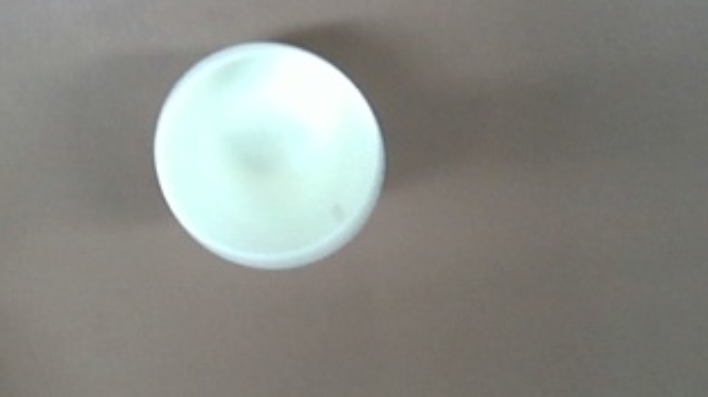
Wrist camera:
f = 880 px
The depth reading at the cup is 29.9 cm.
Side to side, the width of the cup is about 7.8 cm.
